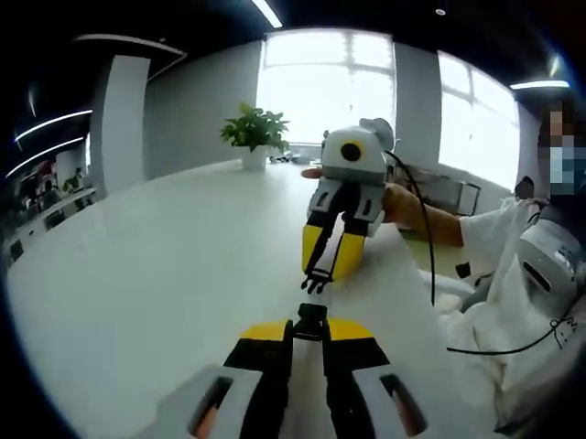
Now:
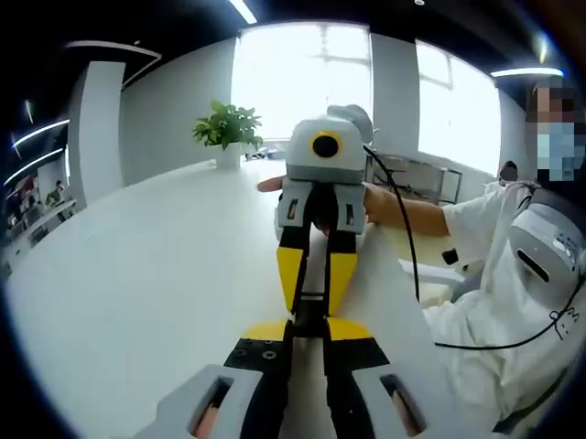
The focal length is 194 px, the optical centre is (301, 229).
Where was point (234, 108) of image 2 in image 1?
[262, 111]
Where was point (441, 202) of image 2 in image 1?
[459, 215]
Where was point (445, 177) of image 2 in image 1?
[463, 191]
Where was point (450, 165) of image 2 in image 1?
[469, 178]
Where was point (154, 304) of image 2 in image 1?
[190, 287]
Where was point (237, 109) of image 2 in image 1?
[265, 112]
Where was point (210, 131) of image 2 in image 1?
[237, 132]
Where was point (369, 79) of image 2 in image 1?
[392, 88]
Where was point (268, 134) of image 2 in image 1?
[293, 139]
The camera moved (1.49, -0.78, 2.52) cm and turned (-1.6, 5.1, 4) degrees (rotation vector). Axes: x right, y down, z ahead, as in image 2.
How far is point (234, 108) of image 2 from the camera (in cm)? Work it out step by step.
Match in image 1: (262, 111)
Lens distortion: too large to triangulate
Depth by eye ≈ 82.5 cm
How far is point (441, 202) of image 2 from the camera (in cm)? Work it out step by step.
Match in image 1: (459, 215)
Lens distortion: too large to triangulate
Depth by eye ≈ 189.0 cm
